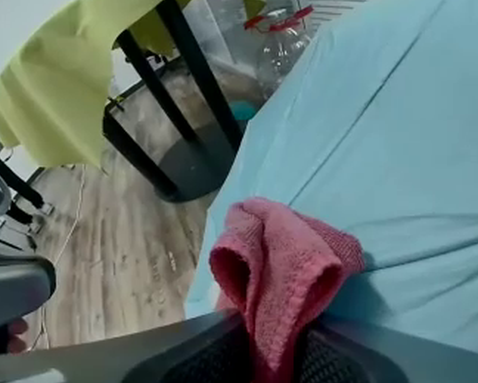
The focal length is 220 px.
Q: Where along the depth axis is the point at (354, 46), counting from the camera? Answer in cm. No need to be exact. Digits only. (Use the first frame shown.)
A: 17
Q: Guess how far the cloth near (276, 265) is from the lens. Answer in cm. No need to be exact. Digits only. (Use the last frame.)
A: 8
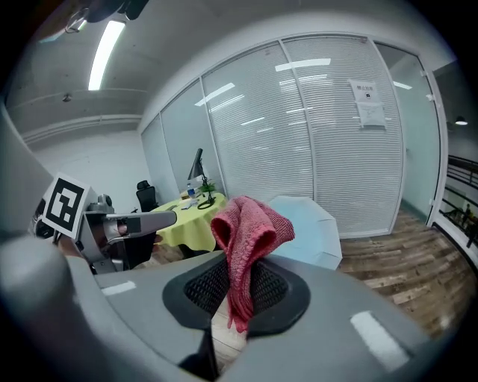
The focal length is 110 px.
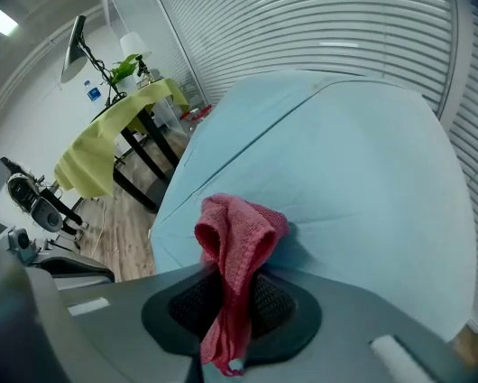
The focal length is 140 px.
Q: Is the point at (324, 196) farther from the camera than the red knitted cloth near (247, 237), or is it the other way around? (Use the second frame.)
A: point at (324, 196)
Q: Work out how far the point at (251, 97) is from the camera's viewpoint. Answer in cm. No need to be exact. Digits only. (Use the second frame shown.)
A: 106
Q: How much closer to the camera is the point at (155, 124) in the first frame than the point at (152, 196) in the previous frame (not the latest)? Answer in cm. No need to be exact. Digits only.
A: 68
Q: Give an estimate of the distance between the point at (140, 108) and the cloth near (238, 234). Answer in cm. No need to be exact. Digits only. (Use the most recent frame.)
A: 69
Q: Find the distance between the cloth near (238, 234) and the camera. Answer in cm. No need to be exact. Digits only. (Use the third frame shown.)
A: 9
